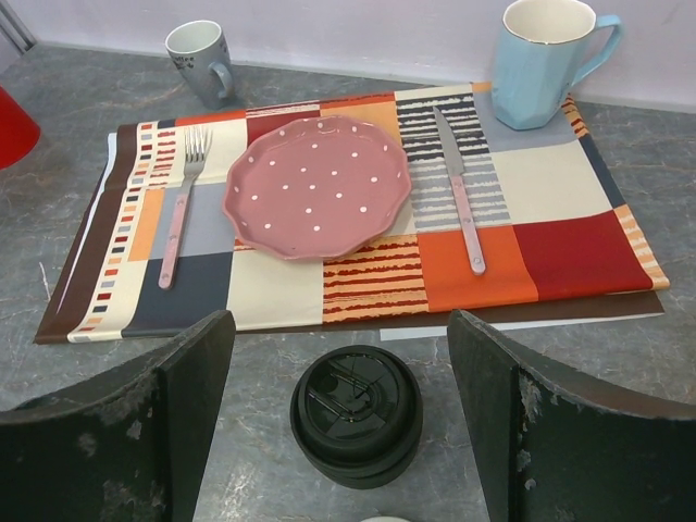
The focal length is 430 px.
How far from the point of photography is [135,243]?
1.490ft

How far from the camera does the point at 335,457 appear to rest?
0.854ft

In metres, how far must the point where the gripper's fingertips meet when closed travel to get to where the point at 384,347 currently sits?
0.219

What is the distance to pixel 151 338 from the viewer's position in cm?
39.0

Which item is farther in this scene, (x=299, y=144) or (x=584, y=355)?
(x=299, y=144)

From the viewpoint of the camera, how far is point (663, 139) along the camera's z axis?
0.445m

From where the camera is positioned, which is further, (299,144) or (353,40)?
(353,40)

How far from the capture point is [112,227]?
47.0 centimetres

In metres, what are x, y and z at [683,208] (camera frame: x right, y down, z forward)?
(0.318, -0.051, 0.396)

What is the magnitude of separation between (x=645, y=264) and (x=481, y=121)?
9.05 inches

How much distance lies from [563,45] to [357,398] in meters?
0.352

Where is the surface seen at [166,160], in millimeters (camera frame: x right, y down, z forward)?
(-219, -125, 518)

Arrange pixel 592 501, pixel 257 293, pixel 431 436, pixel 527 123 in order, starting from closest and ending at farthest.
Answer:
pixel 592 501
pixel 431 436
pixel 257 293
pixel 527 123

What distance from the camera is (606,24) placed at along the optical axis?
0.396 metres

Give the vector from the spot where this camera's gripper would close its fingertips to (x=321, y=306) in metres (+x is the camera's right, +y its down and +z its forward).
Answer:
(-0.020, 0.019, 0.233)

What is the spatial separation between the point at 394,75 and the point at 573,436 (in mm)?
585

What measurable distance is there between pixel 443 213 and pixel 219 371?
0.330 m

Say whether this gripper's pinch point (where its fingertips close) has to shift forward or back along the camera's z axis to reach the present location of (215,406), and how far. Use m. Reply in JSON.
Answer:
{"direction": "back", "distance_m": 0.019}

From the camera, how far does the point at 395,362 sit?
293 millimetres

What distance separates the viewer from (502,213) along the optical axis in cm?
41.4

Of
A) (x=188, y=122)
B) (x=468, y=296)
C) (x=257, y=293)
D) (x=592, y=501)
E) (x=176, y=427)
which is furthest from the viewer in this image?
(x=188, y=122)

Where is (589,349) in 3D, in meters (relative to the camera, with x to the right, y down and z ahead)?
(0.195, 0.070, 0.337)

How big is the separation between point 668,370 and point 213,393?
0.348 m

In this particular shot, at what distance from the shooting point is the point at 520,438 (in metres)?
0.090

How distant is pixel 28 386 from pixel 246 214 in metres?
0.252

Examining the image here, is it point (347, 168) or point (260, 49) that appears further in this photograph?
point (260, 49)

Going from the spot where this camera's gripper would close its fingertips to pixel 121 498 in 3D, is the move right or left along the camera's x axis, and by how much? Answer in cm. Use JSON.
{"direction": "left", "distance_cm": 3.8}
